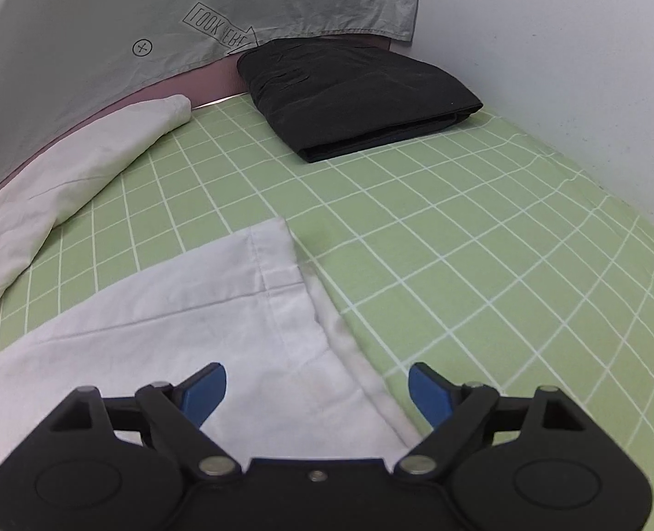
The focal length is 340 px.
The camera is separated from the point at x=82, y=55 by 12.4 inches.
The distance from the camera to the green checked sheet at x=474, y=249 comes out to 9.3 inches.
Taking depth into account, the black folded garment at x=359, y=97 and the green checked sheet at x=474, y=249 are 8.7 inches apart.
